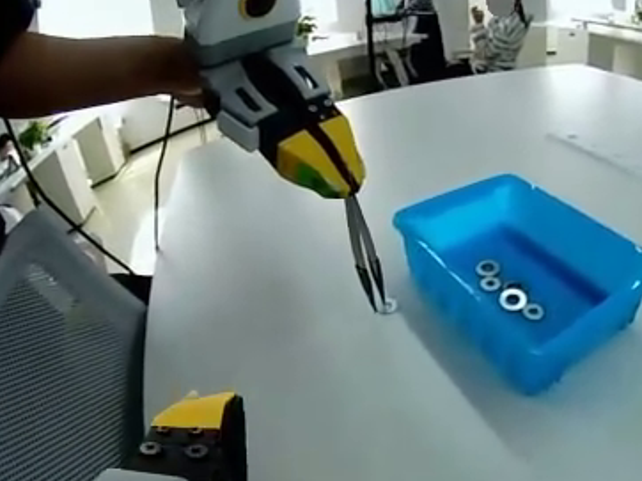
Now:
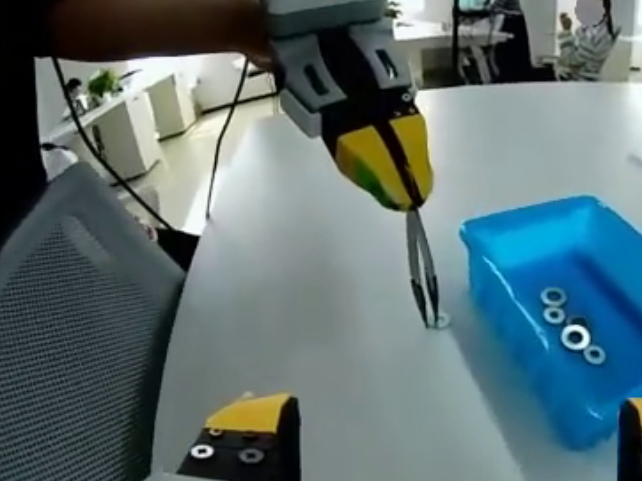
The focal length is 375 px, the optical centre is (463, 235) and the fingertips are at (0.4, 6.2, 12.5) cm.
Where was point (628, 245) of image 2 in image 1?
[550, 212]
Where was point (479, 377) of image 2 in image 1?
[431, 349]
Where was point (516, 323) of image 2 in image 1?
[457, 296]
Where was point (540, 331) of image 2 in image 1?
[479, 298]
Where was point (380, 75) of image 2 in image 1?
[302, 88]
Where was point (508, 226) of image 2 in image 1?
[436, 211]
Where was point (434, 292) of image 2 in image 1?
[378, 276]
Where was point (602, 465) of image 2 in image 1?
[557, 407]
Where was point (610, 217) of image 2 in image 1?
[531, 190]
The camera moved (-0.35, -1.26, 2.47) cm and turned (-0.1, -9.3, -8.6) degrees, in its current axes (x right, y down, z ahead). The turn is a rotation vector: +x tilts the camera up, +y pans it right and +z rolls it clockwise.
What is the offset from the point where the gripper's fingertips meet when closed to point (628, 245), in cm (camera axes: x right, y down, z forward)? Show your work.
Same point in image 1: (550, 212)
Lens distortion: too large to triangulate
Estimated depth: about 26.3 cm
Right of the camera: about 12.5 cm
Down from the camera: about 0.8 cm
Offset = (right, down, depth) - fingertips = (12.5, 0.8, 26.3) - (0.4, 6.2, 12.5) = (12.1, -5.4, 13.8) cm
Would the fingertips close on that exact spot? no
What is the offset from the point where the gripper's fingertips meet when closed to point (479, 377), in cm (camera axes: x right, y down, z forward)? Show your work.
Same point in image 1: (431, 349)
Lens distortion: too large to triangulate
Estimated depth: about 22.0 cm
Right of the camera: about 1.0 cm
Down from the camera: about 8.7 cm
Offset = (right, down, depth) - fingertips = (1.0, 8.7, 22.0) - (0.4, 6.2, 12.5) = (0.6, 2.5, 9.5) cm
Would the fingertips close on that exact spot? no
